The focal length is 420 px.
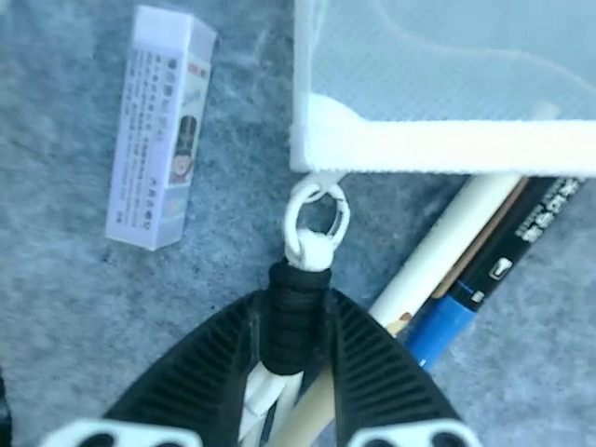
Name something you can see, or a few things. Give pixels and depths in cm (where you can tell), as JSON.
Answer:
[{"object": "cream pen", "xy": [447, 241], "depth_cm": 11.3}, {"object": "black-and-blue pen", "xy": [511, 261], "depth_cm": 11.4}, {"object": "white ring", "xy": [317, 220]}]

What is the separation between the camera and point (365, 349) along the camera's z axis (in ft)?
0.318

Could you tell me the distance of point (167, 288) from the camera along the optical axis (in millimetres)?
132

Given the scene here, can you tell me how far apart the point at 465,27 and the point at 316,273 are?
0.076m

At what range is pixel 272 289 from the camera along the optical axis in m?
0.117

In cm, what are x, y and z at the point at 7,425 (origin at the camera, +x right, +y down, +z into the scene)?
(-10.5, 7.0, 14.5)

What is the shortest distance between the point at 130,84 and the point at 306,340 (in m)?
0.082

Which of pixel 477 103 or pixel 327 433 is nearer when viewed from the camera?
pixel 477 103

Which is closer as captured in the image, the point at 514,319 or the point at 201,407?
the point at 201,407

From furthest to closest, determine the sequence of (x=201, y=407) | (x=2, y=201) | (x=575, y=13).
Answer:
(x=2, y=201), (x=575, y=13), (x=201, y=407)

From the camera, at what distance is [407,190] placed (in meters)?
0.120

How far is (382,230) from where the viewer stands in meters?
0.123

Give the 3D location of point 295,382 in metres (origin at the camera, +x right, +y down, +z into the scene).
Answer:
(-0.004, 0.047, 0.125)

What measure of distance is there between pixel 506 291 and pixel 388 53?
0.076 m

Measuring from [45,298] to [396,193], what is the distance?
115 mm

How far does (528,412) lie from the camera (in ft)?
0.429

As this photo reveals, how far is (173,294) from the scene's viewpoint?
0.132 meters

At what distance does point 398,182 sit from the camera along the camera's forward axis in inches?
4.70
